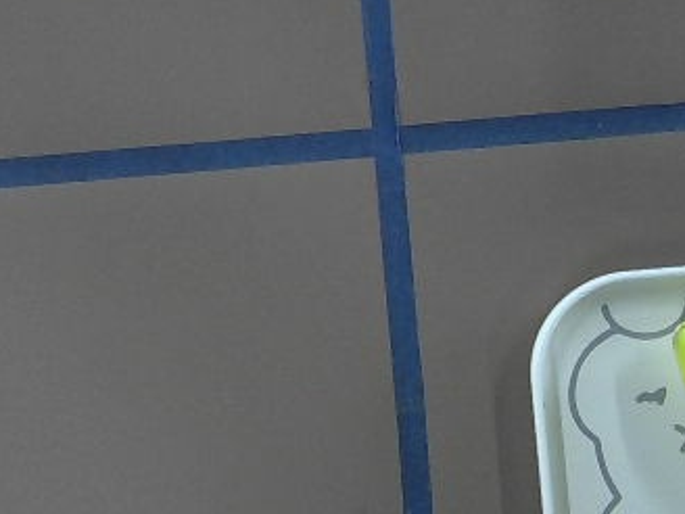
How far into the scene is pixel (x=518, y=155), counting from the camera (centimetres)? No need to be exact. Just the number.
34
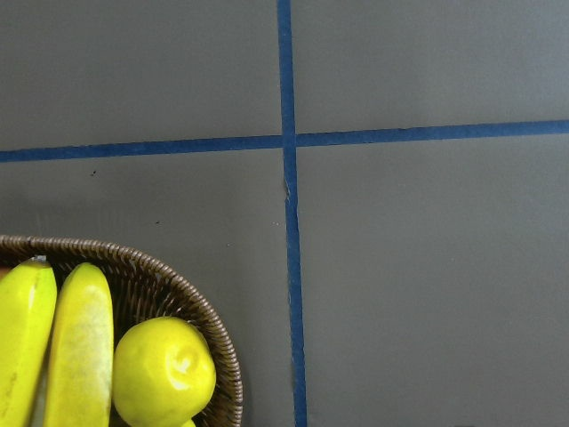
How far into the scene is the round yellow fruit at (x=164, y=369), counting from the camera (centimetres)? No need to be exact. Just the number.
27
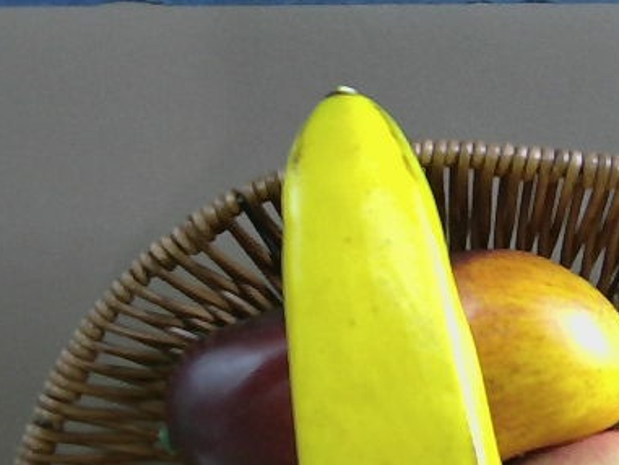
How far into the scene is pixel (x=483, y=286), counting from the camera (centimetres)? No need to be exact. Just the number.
18
